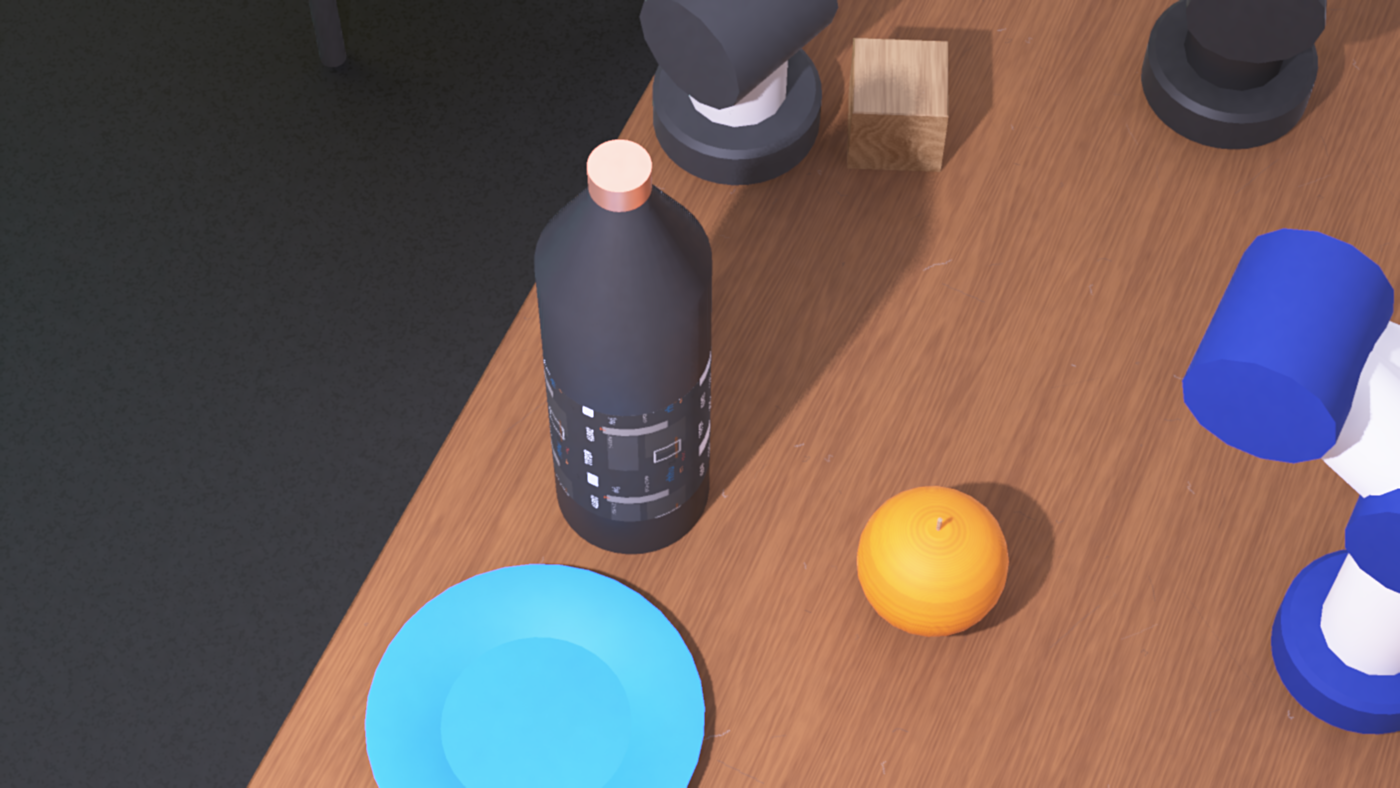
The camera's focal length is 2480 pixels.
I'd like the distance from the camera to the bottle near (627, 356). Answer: 1.22 meters
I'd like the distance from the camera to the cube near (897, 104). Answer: 1.49 meters
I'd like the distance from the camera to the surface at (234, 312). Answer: 2.48 meters
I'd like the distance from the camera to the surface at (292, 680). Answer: 2.28 meters
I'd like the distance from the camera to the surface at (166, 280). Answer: 2.50 meters
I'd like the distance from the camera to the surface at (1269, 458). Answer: 1.18 meters
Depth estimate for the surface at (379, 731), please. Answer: 1.33 meters
